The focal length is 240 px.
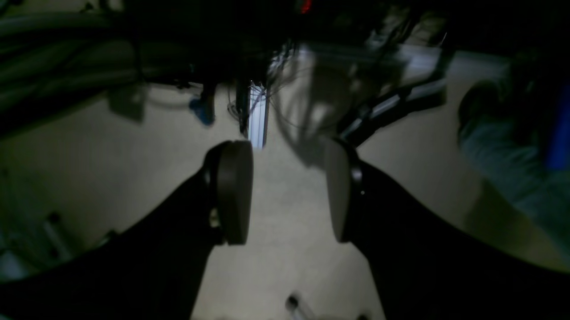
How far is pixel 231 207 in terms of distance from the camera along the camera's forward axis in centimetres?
8.5
